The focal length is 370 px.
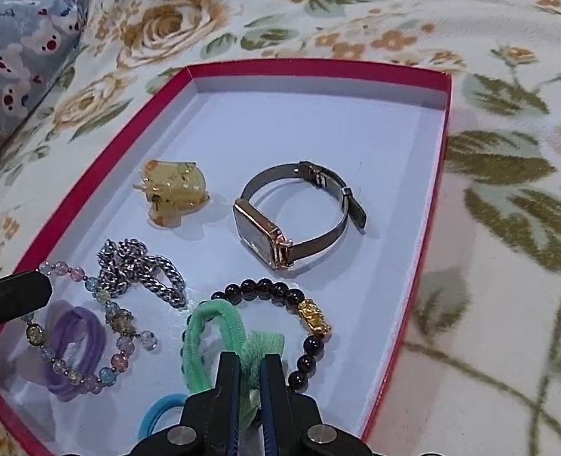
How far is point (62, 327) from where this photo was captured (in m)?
0.169

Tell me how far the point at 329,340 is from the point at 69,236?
181 mm

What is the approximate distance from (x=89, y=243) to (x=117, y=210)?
0.030 metres

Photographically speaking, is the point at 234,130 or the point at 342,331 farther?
the point at 234,130

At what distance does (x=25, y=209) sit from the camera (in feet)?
1.062

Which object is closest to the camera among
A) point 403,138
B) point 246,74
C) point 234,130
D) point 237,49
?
point 403,138

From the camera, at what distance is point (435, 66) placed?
9.71 inches

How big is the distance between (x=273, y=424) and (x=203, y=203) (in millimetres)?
156

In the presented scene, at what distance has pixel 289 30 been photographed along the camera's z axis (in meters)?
0.354

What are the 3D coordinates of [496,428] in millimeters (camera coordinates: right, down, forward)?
(83, 70, 104)

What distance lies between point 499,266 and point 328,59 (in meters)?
0.177

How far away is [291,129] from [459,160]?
109 millimetres

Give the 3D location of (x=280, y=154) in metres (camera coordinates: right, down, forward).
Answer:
(0.000, -0.046, 0.228)

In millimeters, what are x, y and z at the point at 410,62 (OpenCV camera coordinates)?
(106, -133, 261)

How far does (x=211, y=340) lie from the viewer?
15.8cm

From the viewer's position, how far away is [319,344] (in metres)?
0.142

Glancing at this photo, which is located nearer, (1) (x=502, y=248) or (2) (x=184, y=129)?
(1) (x=502, y=248)

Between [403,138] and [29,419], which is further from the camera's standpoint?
[403,138]

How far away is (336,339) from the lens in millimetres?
148

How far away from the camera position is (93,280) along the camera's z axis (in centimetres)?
18.7

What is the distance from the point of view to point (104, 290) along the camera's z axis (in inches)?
7.29

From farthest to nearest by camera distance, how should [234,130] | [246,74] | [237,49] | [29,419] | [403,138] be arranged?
[237,49], [246,74], [234,130], [403,138], [29,419]

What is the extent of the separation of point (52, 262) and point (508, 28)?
0.410m
